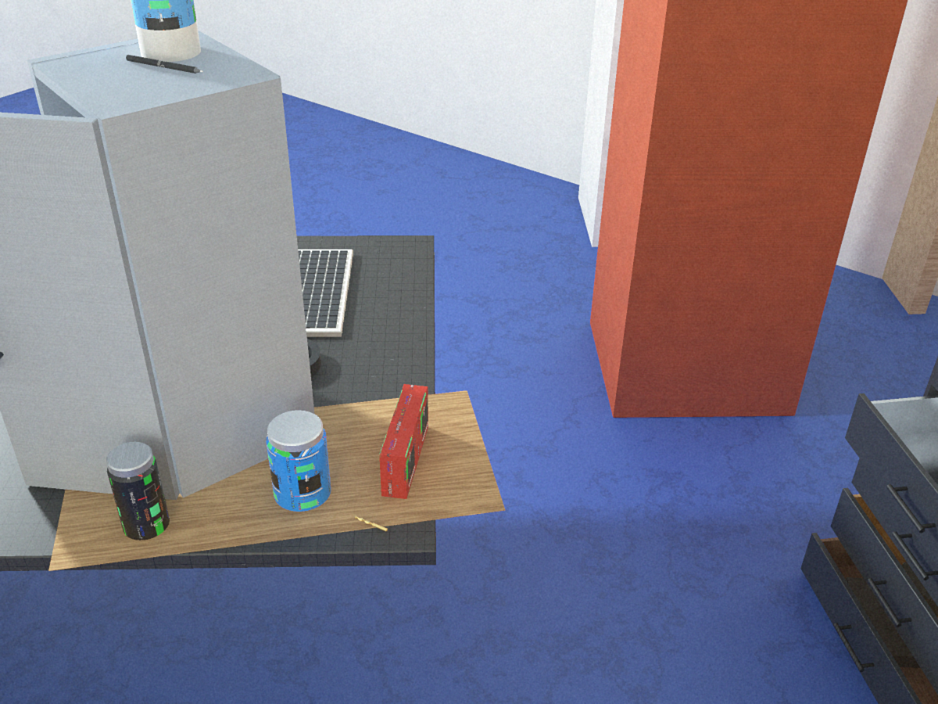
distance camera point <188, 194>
3.9 ft

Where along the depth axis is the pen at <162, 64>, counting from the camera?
3.9 ft

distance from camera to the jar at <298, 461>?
4.3 ft

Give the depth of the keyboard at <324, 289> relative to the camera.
6.1 ft

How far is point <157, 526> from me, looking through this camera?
4.3 ft

